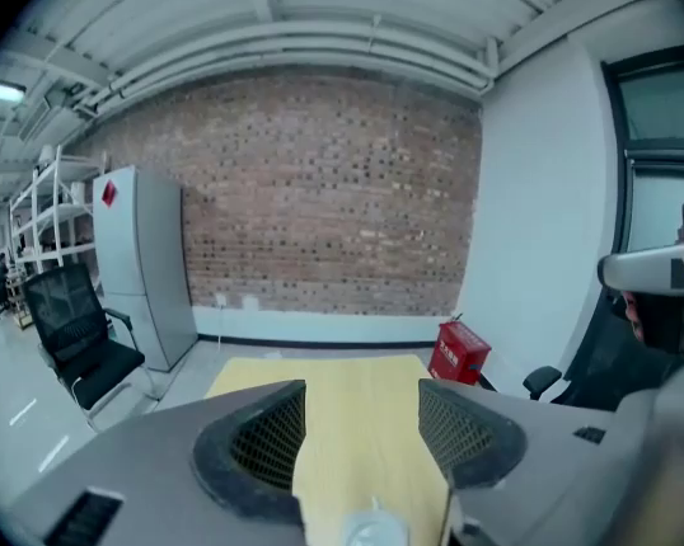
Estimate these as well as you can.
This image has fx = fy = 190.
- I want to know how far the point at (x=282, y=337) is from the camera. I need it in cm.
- I'd estimate 172.4 cm.
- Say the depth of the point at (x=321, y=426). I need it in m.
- It's roughly 0.329 m from the lens.
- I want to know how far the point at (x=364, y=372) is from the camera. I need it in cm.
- I'd estimate 49.5 cm.
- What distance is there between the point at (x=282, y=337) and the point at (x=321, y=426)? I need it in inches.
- Close to 59.6 in.
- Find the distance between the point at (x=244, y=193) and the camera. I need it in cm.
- Maybe 141.5 cm.
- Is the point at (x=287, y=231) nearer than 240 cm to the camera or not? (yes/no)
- Yes
